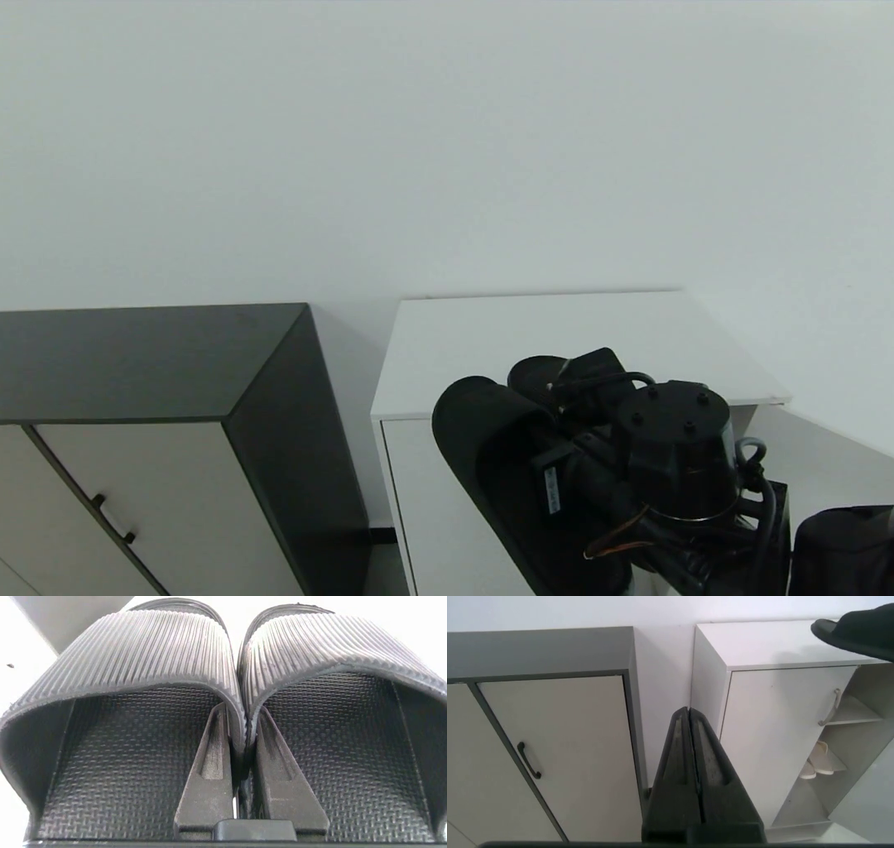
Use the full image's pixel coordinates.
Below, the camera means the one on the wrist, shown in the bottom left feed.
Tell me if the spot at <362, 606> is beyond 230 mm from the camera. Yes
